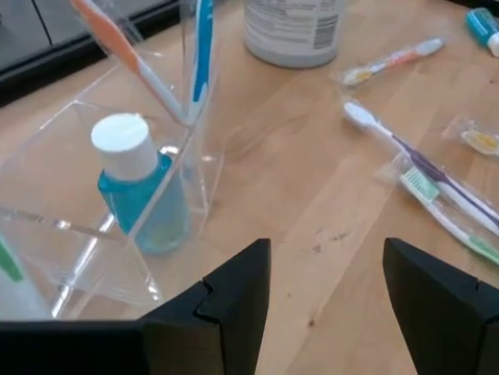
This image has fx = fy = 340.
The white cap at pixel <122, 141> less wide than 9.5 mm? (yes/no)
No.
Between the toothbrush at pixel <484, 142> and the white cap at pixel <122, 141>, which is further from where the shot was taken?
The toothbrush.
